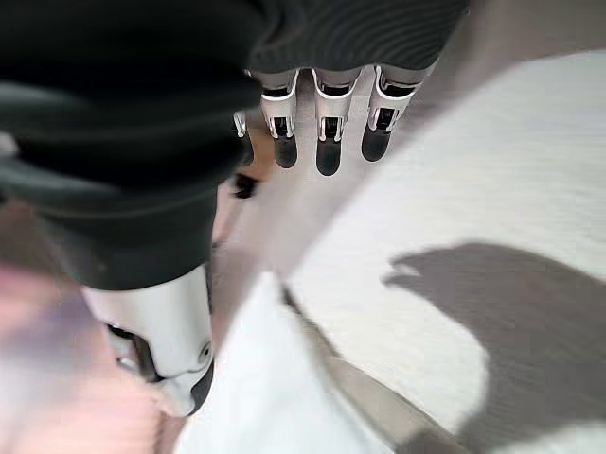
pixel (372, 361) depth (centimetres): 18.2
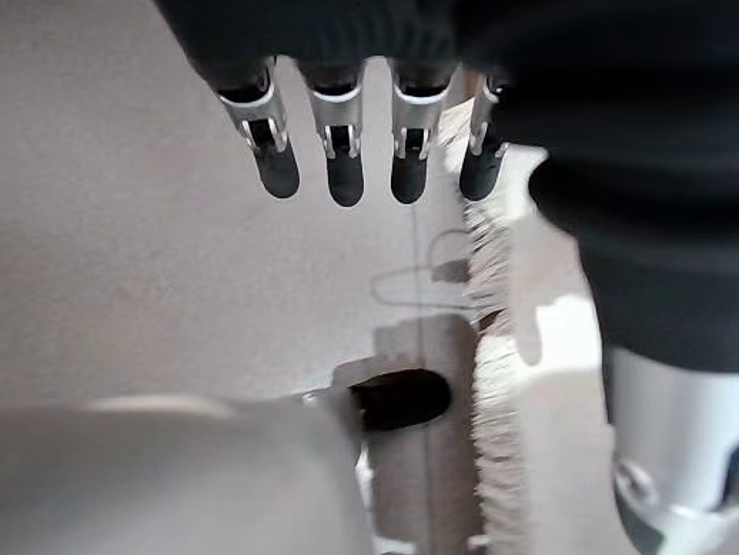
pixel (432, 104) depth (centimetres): 14.5
